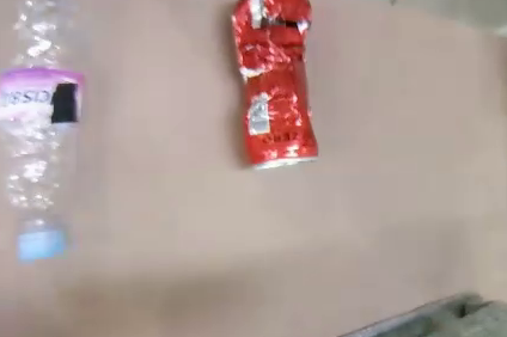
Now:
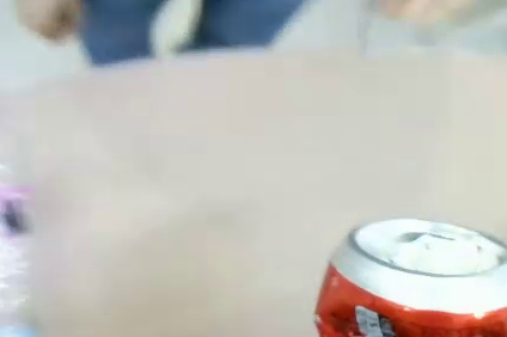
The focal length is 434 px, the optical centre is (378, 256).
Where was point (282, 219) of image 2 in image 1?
[342, 163]
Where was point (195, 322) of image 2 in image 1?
[238, 252]
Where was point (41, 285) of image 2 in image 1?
[77, 183]
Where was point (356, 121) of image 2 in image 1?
[424, 85]
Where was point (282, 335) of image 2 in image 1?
[323, 281]
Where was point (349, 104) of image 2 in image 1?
[419, 68]
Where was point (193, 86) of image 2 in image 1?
hidden
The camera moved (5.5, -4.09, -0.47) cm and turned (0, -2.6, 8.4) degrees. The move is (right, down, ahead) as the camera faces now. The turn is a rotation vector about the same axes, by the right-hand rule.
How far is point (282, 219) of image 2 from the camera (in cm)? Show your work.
Same point in image 1: (342, 163)
Lens distortion: small
With the camera's turn undone = (342, 163) rotated by (0, 2.6, -8.4) degrees = (349, 168)
Parallax in x = 349 − 282 = 67 px
Pixels from centre = 349 − 378 = -29 px
Depth = (focal length × move right − pixels from centre × move ahead) / parallax = (434 × 5.5 − (-29) × (-0.47)) / 67 = (2387 − 13.63) / 67 = 2373.37 / 67 = 35.4 cm
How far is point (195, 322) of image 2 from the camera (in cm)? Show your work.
Same point in image 1: (238, 252)
Lens distortion: too large to triangulate
Depth ≈ 31.8 cm
